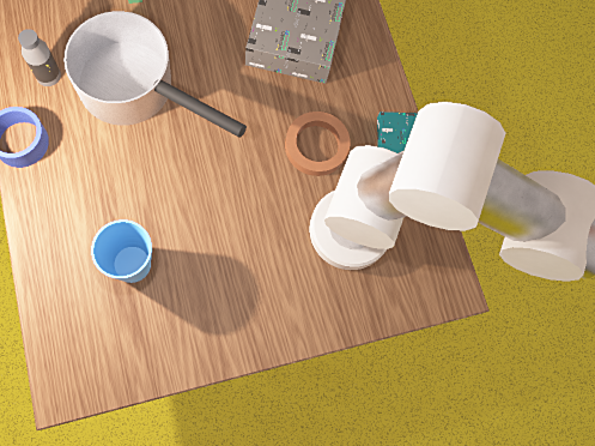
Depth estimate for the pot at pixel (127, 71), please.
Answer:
Roughly 116.5 cm
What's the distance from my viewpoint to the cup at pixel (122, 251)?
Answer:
Roughly 108.1 cm
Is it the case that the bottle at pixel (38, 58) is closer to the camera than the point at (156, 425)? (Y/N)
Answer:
Y
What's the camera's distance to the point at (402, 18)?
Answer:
Roughly 210.3 cm
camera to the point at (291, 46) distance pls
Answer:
Roughly 114.3 cm
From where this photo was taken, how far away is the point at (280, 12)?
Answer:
Roughly 115.8 cm
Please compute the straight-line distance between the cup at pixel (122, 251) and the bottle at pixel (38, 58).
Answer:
Roughly 34.4 cm
